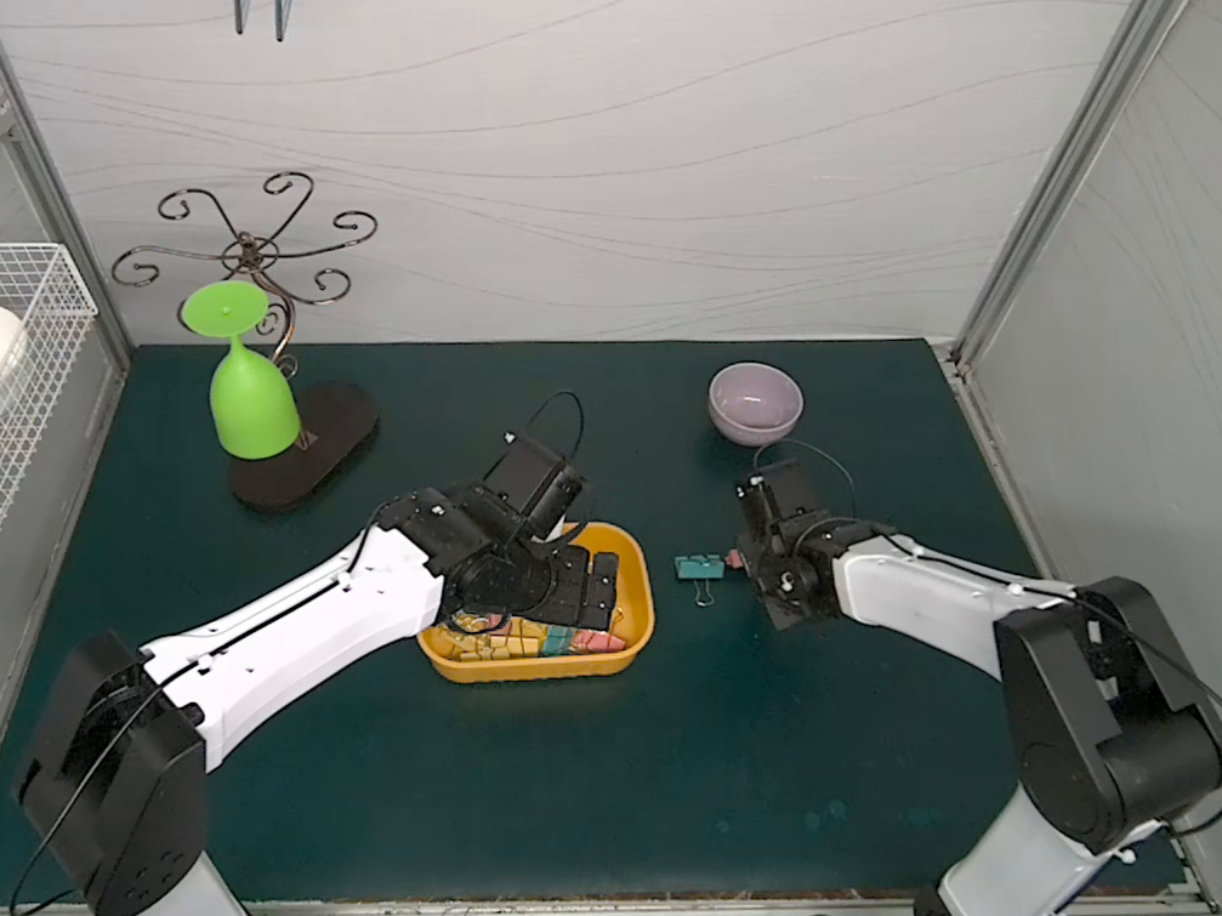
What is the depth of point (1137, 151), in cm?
96.1
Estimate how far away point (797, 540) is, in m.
0.769
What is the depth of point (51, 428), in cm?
74.1
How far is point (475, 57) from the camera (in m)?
0.952
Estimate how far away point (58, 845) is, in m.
0.453
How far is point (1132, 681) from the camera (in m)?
0.527
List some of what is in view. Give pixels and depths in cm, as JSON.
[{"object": "purple ceramic bowl", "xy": [754, 403], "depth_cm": 114.7}, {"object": "green plastic wine glass", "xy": [256, 414], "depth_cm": 87.0}, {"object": "black metal cup stand", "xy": [335, 421], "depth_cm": 113.9}]
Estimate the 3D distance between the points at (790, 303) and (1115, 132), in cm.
40.5
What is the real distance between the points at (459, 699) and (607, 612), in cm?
26.7
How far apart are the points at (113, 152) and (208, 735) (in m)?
0.804
